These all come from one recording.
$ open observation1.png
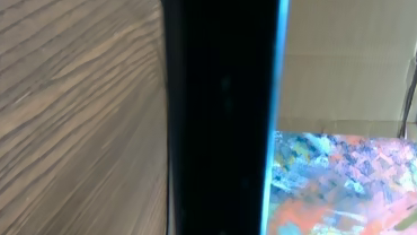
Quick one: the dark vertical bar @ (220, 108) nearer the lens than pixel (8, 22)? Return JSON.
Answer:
{"value": true}
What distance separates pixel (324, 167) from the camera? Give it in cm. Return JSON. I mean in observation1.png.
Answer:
{"value_cm": 96.4}
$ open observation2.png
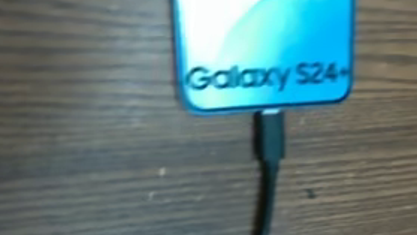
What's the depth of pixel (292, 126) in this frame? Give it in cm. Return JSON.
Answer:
{"value_cm": 21.4}
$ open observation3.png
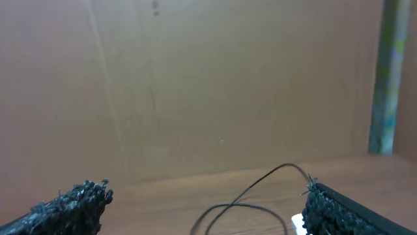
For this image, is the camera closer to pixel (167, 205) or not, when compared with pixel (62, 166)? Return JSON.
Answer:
{"value": true}
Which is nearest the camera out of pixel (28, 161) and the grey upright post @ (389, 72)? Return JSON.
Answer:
{"value": "grey upright post @ (389, 72)"}
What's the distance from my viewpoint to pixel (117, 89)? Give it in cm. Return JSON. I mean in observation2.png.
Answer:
{"value_cm": 19.4}
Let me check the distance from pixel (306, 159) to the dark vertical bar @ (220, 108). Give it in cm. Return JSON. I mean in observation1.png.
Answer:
{"value_cm": 95.9}
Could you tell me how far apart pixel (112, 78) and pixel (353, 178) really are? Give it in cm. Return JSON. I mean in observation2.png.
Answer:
{"value_cm": 11.8}
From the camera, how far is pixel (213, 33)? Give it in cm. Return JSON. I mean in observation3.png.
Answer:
{"value_cm": 59.9}
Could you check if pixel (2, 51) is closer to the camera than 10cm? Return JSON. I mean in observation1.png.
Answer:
{"value": false}
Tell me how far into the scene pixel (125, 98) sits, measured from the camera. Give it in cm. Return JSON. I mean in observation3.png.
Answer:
{"value_cm": 65.7}
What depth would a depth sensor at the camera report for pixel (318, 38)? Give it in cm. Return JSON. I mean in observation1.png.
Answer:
{"value_cm": 80.8}
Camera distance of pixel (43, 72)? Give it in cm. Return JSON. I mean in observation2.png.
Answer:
{"value_cm": 18.7}
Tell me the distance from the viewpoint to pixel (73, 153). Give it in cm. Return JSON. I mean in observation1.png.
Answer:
{"value_cm": 23.1}
